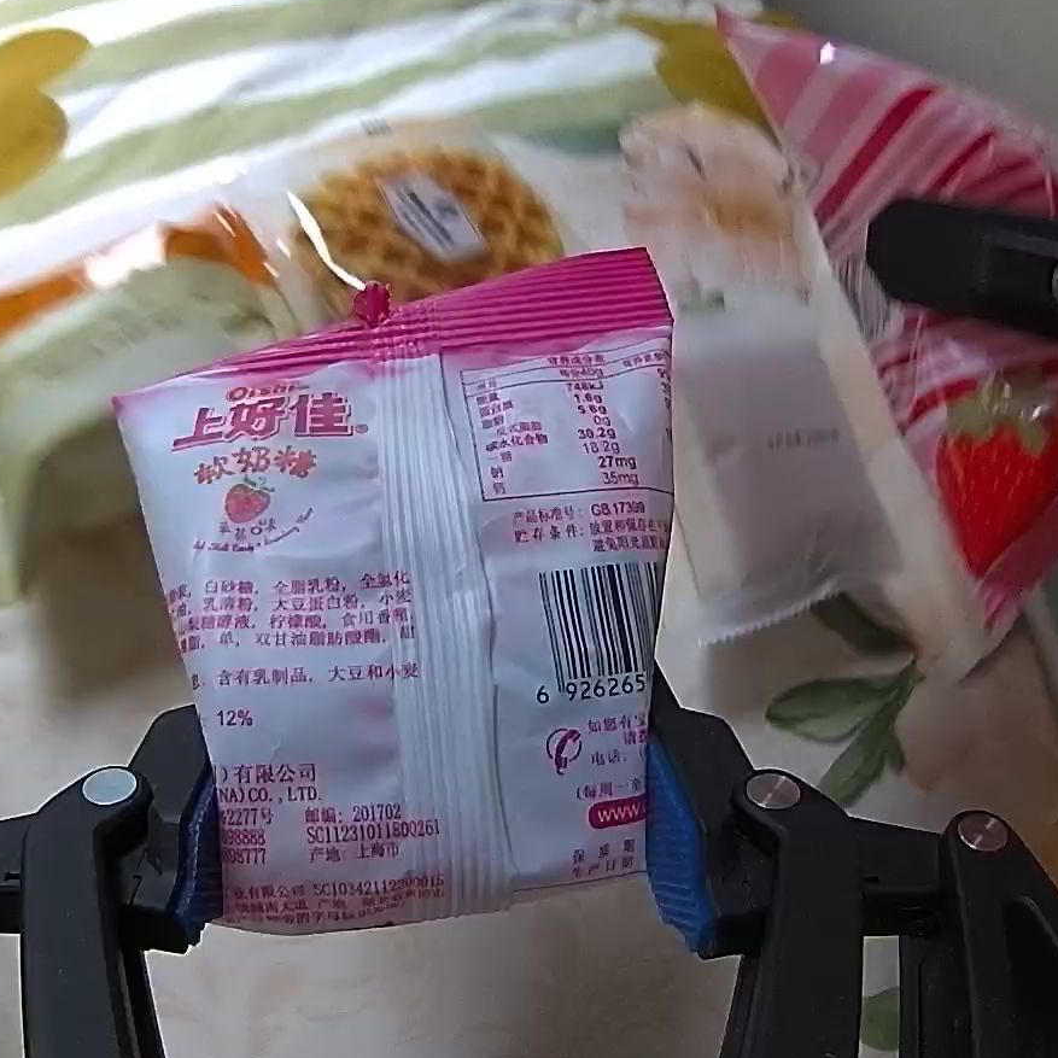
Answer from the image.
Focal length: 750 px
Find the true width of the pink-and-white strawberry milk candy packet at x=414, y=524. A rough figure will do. About 7 centimeters
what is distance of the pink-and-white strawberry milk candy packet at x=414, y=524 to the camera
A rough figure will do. About 10 centimeters
